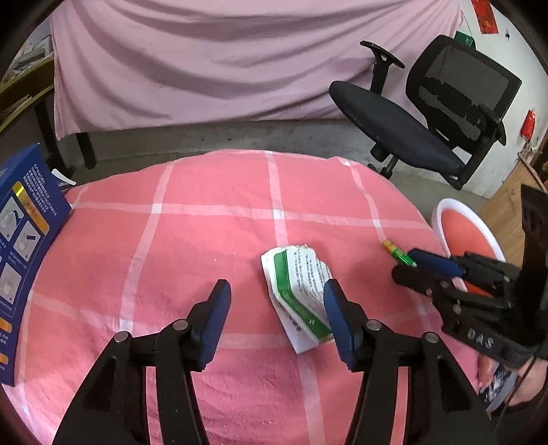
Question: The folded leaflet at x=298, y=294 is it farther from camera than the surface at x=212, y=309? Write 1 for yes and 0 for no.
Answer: 1

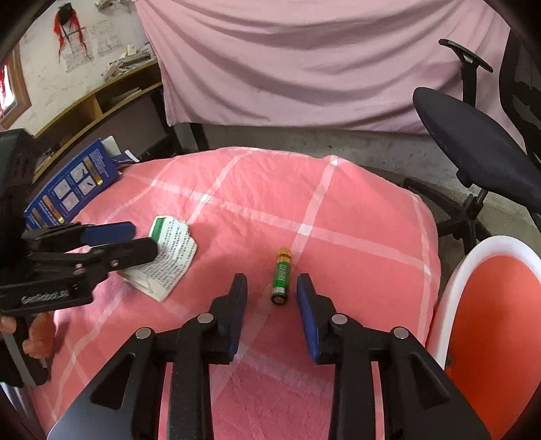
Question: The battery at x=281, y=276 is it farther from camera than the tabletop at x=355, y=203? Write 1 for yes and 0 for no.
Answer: 0

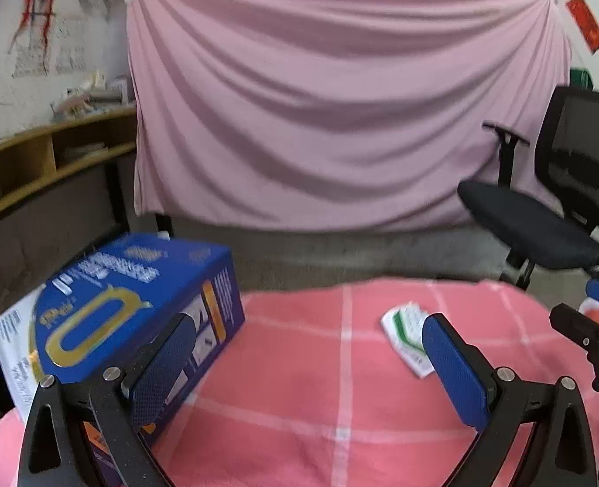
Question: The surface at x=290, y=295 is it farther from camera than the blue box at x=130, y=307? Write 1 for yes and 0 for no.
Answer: 1

